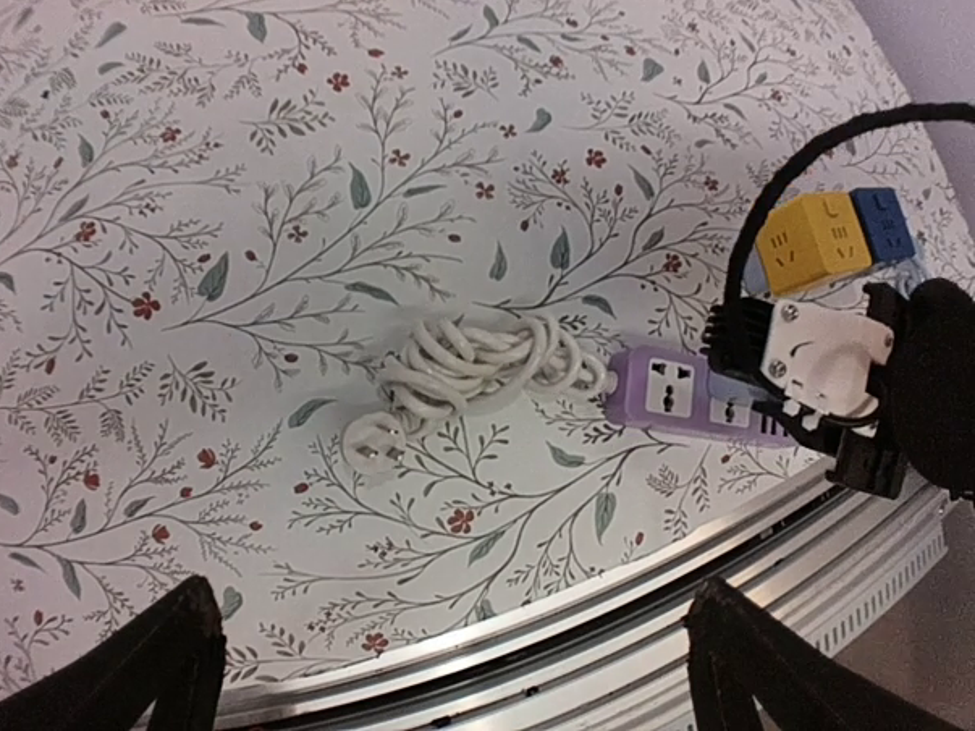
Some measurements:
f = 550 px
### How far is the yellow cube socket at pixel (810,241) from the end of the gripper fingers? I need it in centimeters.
The fingertips are 34.3cm from the yellow cube socket at pixel (810,241).

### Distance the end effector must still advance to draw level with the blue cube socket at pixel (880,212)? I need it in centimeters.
Around 27.3cm forward.

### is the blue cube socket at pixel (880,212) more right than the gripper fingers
yes

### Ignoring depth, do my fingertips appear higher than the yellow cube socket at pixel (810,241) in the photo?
No.

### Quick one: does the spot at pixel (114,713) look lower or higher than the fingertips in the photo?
The spot at pixel (114,713) is lower in the photo.

